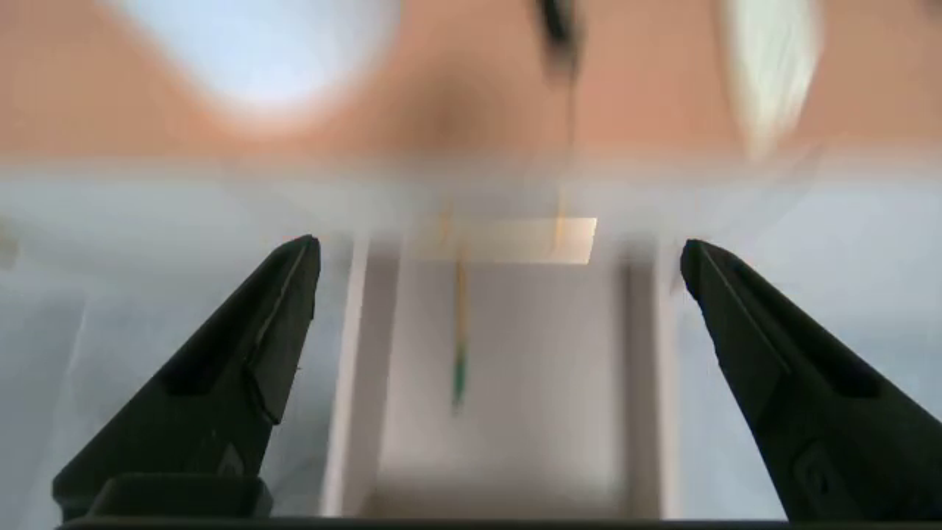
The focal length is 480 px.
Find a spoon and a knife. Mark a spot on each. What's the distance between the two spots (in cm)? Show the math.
Spoon: at (557, 30), depth ~ 29.6 cm
Knife: at (773, 59), depth ~ 27.3 cm
Difference across the image ~ 12.3 cm
Depth difference = 29.6 - 27.3 = 2.3 cm
Distance = sqrt(difference across the image**2 + depth difference**2) = sqrt(12.3**2 + 2.3**2) = 12.5 cm
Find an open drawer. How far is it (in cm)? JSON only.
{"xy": [507, 367], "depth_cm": 64.5}
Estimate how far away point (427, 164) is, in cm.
28.7
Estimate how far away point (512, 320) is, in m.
0.66
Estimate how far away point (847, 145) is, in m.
0.26
